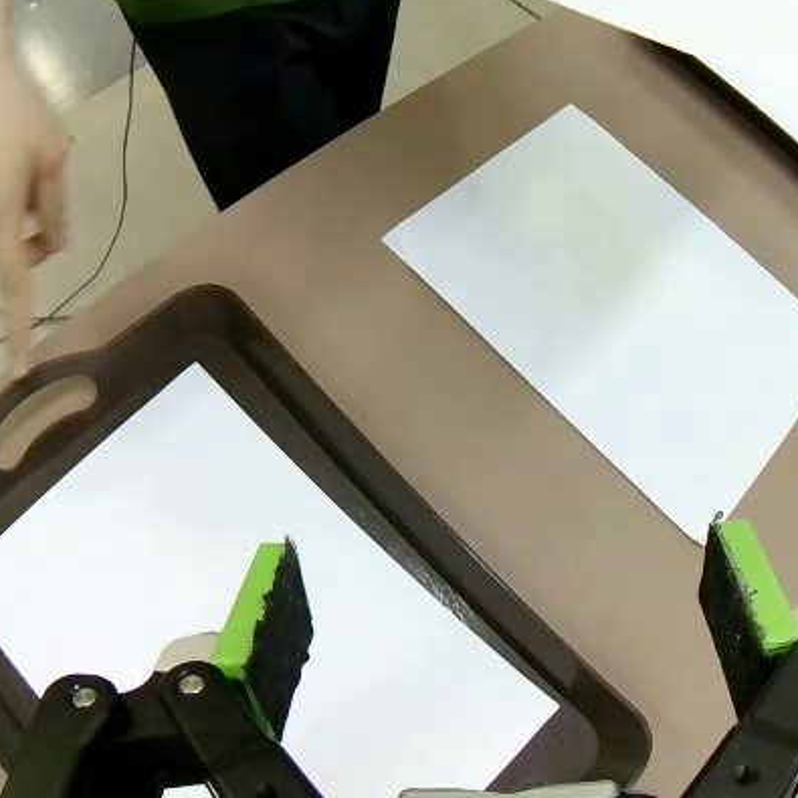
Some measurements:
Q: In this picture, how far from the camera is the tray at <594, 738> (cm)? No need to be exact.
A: 37 cm.
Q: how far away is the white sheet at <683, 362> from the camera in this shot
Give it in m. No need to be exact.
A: 0.49 m.
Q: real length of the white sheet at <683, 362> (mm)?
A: 295 mm.
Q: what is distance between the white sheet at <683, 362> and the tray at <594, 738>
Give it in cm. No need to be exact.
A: 26 cm.
